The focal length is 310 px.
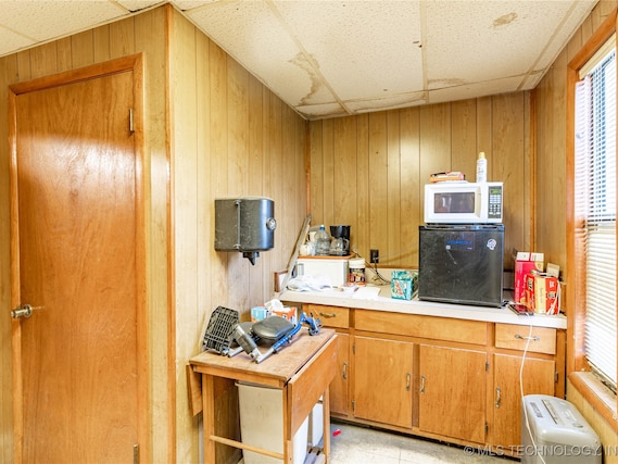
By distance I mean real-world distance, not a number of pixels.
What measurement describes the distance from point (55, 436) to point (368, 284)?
2238 millimetres

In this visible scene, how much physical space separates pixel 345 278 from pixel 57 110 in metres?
2.15

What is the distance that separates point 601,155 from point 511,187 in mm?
848

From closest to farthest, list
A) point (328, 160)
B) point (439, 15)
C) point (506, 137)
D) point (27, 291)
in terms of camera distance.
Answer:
point (439, 15)
point (27, 291)
point (506, 137)
point (328, 160)

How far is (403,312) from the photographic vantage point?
2.03m

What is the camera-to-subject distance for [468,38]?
5.39ft

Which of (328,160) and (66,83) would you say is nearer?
(66,83)

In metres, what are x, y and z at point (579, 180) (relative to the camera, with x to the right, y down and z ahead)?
(1.47, -0.28, 1.63)

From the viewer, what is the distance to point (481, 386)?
189cm

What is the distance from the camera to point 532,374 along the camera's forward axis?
5.81 feet

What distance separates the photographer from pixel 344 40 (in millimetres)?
1679

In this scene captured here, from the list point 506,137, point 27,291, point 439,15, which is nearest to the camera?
point 439,15

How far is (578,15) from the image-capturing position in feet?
4.78

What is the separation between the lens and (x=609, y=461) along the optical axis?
129cm

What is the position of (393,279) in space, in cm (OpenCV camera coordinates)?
(60, 34, 214)

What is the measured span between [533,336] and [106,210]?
243 centimetres

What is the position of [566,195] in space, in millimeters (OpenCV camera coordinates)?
(1444, -207, 1681)

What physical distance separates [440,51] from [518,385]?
80.0 inches

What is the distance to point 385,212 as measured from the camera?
9.01 ft

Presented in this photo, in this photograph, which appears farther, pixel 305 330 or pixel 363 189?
pixel 363 189

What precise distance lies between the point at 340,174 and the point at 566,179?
1679 mm

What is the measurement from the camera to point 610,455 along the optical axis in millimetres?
1281

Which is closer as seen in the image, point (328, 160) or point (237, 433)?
point (237, 433)
